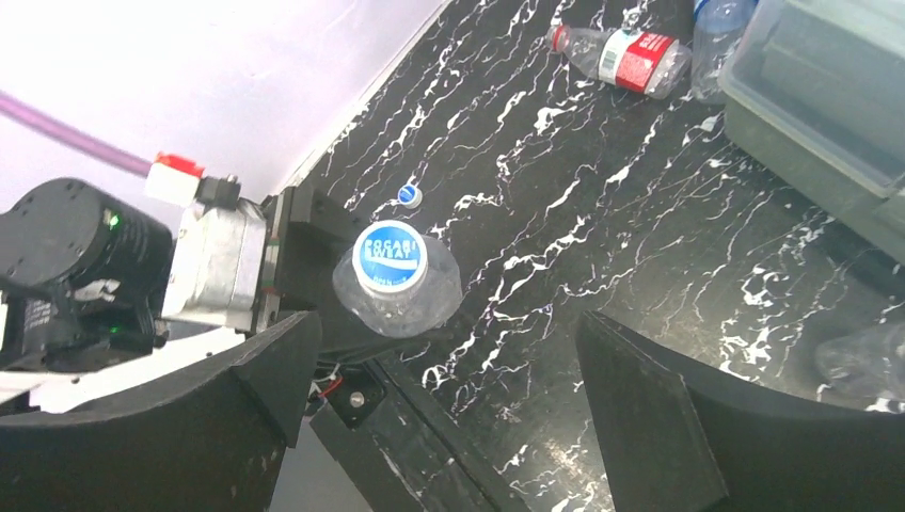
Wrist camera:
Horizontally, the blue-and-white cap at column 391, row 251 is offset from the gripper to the left.
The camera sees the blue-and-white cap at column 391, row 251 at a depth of 18 centimeters.
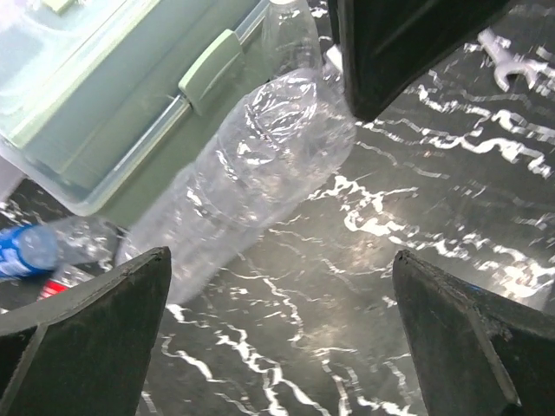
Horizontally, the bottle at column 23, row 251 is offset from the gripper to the left.
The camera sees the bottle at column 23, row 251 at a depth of 45 centimeters.
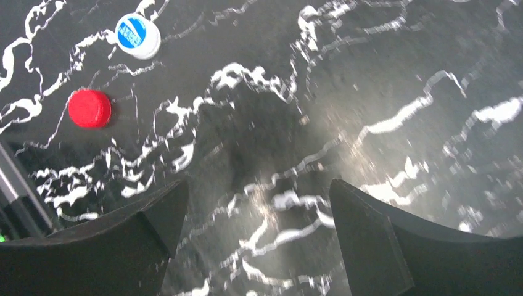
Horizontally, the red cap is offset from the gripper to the left.
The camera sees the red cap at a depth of 21 centimeters.
